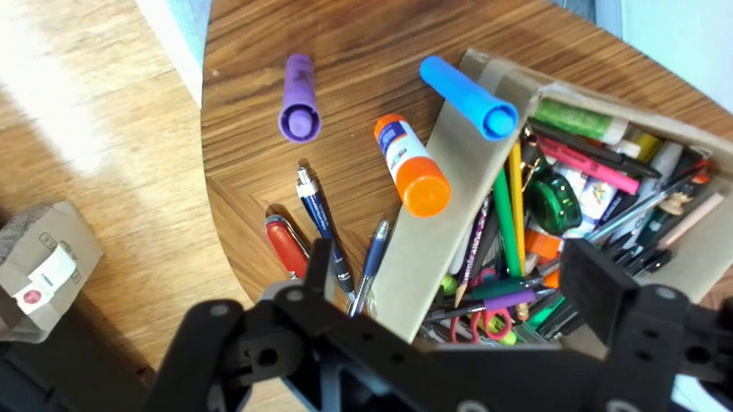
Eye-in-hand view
The distance between the lens and the spot at 125,76 is 116 cm.
Going straight from the spot at 99,277 to the spot at 303,300 covers 165 cm.
Going straight from the spot at 45,83 to the spot at 60,380 covers 91 cm.
Of the pair the spot at 60,380 and the spot at 201,333, the one farther out is the spot at 60,380.
The spot at 125,76 lies at a distance from the spot at 605,212 of about 126 cm.
The distance from the camera to the spot at 303,300 comes out to 11 cm.
